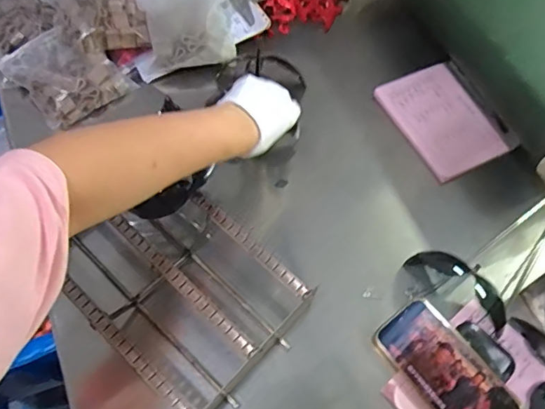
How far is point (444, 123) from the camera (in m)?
0.751
